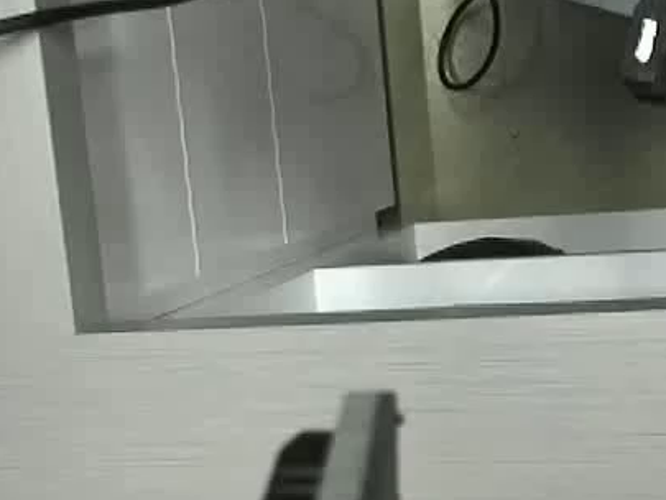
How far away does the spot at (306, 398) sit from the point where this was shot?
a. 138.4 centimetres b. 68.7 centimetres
b
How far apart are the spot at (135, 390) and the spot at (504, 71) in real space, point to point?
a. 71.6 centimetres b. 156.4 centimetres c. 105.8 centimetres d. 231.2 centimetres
c
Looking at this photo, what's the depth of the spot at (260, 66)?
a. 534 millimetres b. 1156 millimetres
b
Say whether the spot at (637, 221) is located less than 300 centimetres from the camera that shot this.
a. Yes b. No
a
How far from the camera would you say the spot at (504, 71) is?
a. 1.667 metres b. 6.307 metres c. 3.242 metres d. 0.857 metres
a
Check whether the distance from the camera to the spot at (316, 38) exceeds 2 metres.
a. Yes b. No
b
